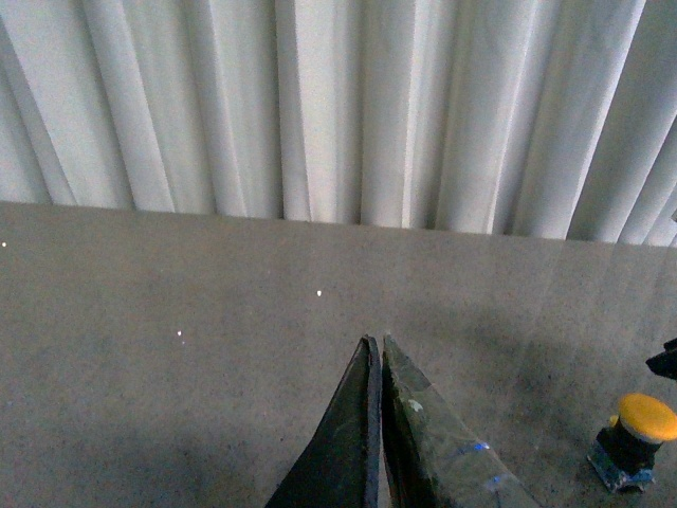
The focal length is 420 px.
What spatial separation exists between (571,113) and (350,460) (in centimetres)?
65.9

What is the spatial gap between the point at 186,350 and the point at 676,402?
49.5cm

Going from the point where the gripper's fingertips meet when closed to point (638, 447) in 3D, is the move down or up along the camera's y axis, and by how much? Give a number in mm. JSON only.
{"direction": "down", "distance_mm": 113}

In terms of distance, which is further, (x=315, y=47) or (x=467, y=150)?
(x=467, y=150)

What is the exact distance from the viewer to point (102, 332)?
0.49 m

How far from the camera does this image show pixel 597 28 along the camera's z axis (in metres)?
0.52

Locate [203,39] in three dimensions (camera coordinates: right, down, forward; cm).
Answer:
(-18.9, -31.0, 58.8)

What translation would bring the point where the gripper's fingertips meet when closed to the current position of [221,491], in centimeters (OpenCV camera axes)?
(-9.9, 15.7, 22.1)

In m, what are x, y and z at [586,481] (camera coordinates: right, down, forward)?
(0.197, 0.174, 0.331)

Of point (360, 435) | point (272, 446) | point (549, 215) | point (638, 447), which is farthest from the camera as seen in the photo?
point (549, 215)

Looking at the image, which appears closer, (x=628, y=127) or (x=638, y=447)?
(x=638, y=447)

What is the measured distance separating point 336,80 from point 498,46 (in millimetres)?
224

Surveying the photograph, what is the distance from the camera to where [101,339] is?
0.47 meters

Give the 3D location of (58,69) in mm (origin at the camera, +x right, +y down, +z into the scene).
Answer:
(-427, -292, 639)

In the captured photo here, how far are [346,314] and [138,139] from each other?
1.504ft

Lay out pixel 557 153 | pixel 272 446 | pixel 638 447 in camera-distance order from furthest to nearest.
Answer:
pixel 557 153
pixel 272 446
pixel 638 447

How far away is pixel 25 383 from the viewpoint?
1.366ft

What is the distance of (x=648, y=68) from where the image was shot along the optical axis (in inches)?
21.42

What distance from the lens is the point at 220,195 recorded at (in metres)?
0.74

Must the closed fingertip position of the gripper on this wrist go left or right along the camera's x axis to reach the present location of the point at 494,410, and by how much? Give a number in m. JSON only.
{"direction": "right", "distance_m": 0.137}

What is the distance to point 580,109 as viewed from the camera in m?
0.58

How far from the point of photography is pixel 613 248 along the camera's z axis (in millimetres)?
674

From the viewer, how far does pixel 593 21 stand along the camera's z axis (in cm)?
52.2

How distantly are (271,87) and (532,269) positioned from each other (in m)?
0.47

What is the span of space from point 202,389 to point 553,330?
398 mm

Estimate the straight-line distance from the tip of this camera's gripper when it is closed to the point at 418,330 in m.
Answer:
0.41
